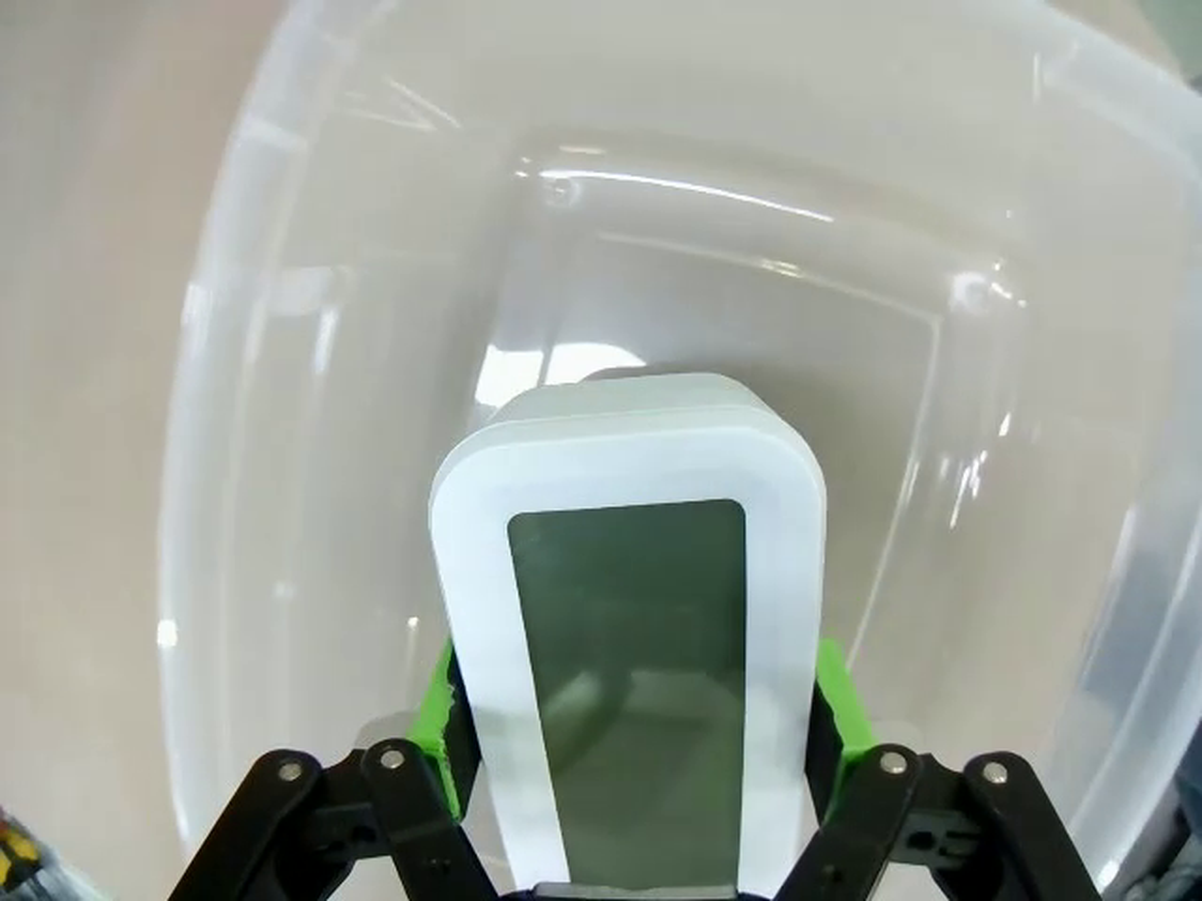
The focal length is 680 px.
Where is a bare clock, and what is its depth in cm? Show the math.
Position in the image: (631, 631)
Opposite edges: (452, 623), (816, 637)
Apparent size = √((816 − 452)² + (637 − 623)²) = 364 px
Real size ≈ 6.1 cm
Depth = focal length × real size ÷ apparent size = 680 × 6.1 ÷ 364 = 11.4 cm
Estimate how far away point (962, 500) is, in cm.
15.4
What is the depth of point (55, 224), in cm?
20.7
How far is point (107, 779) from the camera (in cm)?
24.7
